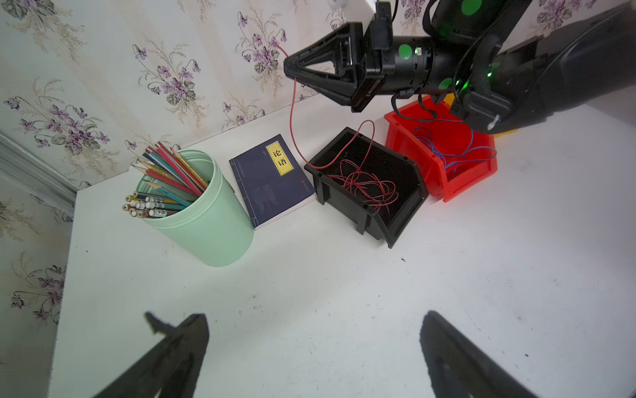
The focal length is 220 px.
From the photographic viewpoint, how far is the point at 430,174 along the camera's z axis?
38.5cm

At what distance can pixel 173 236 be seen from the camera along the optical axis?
0.29m

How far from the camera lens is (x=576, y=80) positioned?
0.616 feet

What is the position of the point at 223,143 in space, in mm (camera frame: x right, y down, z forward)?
(-222, -122, 547)

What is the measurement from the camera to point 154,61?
17.71 inches

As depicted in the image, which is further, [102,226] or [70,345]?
[102,226]

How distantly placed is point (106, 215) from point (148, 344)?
28.3 centimetres

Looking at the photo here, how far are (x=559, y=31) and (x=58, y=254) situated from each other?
2.710ft

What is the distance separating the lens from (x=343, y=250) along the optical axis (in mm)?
373

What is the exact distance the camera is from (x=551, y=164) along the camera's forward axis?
16.86 inches

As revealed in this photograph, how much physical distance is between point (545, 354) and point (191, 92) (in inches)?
29.18

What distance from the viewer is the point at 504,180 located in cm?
41.8

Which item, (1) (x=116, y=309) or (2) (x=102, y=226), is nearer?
(1) (x=116, y=309)

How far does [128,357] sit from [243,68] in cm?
55.2

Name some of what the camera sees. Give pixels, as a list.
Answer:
- red cable (292, 113)

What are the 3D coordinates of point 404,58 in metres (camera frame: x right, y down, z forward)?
(0.093, -0.133, 0.229)

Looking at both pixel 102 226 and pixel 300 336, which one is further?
pixel 102 226

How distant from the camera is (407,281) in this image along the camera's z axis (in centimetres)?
33.8
